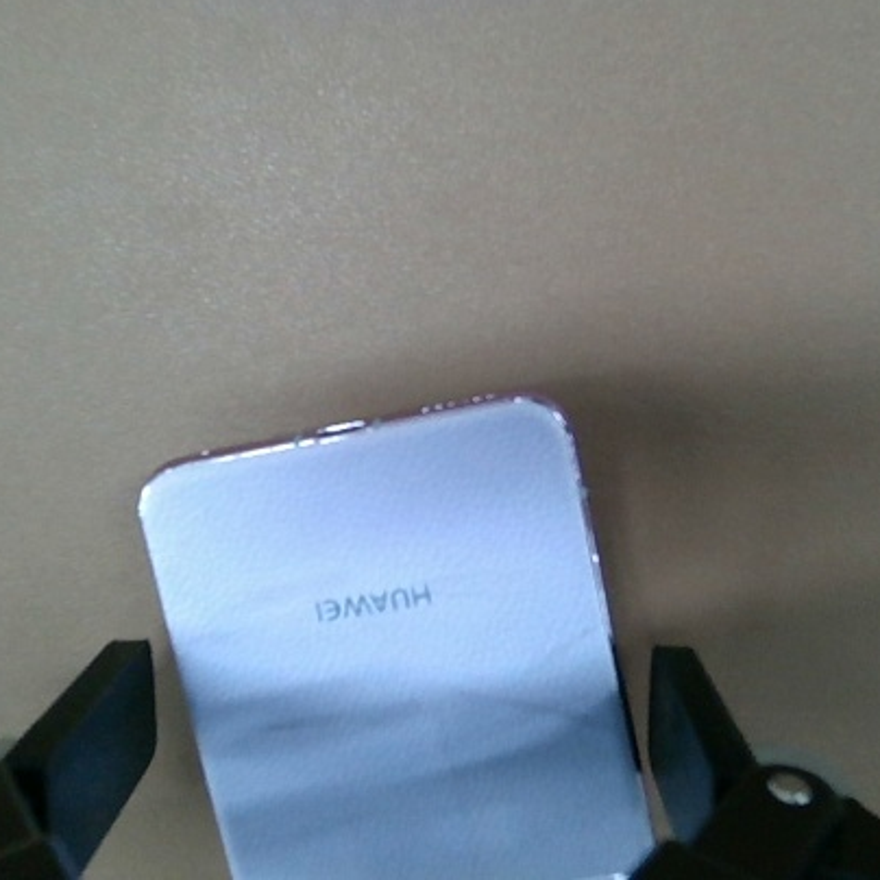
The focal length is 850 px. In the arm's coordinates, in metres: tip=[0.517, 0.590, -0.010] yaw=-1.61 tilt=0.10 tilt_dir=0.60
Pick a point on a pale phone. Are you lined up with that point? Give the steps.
Pale phone: at (395, 630)
Spot straight below the gripper: (409, 667)
Gap right in the image ≈ 0.002 m
Gap up in the image ≈ 0.019 m
Image right, in the arm's axes = (cos(yaw), sin(yaw)) = (cos(-1.61), sin(-1.61)) = (-0.039, -0.999)
Image up, in the arm's axes = (-sin(yaw), cos(yaw)) = (0.999, -0.039)
Move = gap right · image right + gap up · image up = 0.002 · (-0.039, -0.999) + 0.019 · (0.999, -0.039) = (0.019, -0.003) m
Goal = tip + move = (0.517, 0.590) + (0.019, -0.003) = (0.536, 0.587) m
Length of the move = √(0.019² + (-0.003)²) = 0.019 m
Lined up (within 0.02 m)? 0.019 < 0.02, so yes
